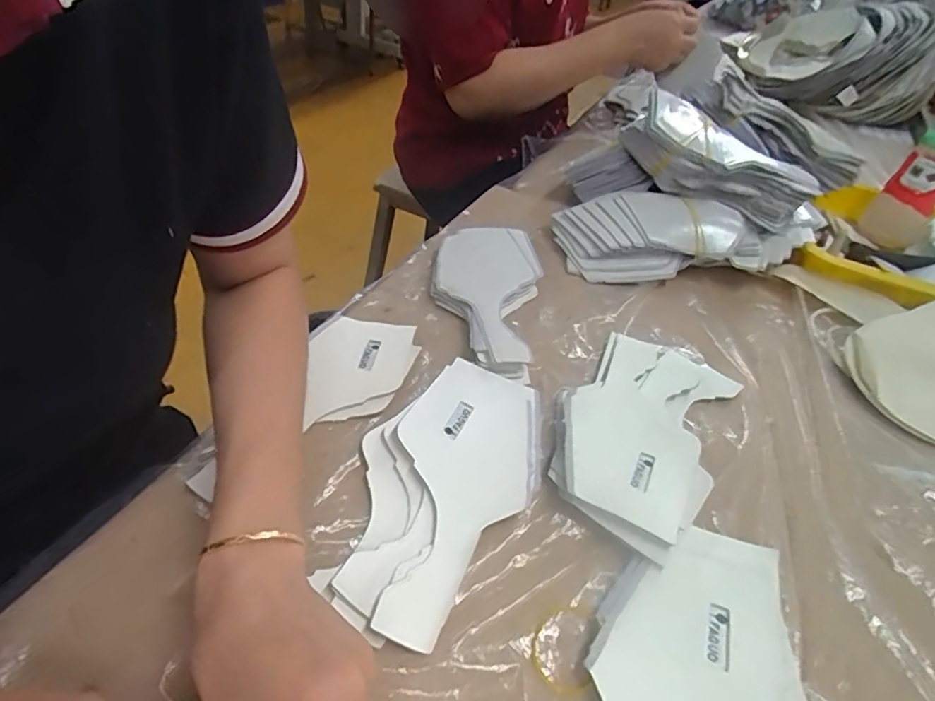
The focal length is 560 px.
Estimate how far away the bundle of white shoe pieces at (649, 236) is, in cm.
60.6
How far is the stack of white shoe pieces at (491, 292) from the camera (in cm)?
52.0
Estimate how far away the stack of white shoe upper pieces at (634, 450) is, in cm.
42.3
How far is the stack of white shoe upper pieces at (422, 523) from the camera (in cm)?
36.6
